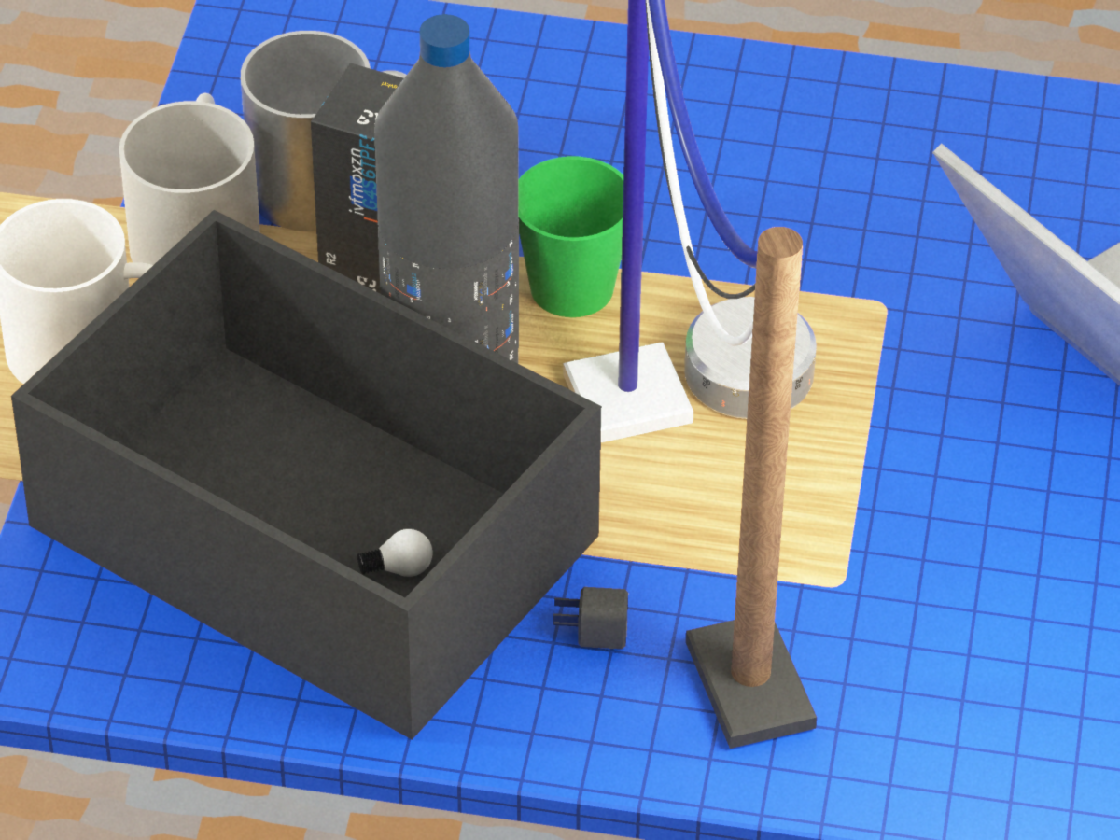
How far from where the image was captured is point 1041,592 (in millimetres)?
2419

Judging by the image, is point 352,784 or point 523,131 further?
point 523,131

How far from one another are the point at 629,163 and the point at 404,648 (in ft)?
1.091

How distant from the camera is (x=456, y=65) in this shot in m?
2.309

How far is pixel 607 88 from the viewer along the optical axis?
2736mm

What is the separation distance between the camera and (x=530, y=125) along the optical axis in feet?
8.887

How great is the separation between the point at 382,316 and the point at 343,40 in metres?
0.268

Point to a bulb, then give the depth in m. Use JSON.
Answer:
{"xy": [399, 554], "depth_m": 2.399}

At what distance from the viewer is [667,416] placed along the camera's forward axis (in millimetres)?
2501

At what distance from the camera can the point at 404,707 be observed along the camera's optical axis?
2.317 metres

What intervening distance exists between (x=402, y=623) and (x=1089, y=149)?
0.705 metres

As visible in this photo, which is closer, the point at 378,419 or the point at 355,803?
the point at 378,419

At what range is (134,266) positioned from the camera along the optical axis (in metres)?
2.491

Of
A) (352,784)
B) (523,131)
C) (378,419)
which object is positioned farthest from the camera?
(523,131)

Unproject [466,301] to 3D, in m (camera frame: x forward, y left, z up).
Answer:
(2.413, 0.058, 0.074)

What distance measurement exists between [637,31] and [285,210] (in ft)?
1.374

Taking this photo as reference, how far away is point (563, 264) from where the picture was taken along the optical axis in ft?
8.309

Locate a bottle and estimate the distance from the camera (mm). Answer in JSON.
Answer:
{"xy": [450, 192], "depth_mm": 2343}

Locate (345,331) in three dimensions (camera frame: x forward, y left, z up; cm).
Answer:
(245.9, 13.6, 5.6)
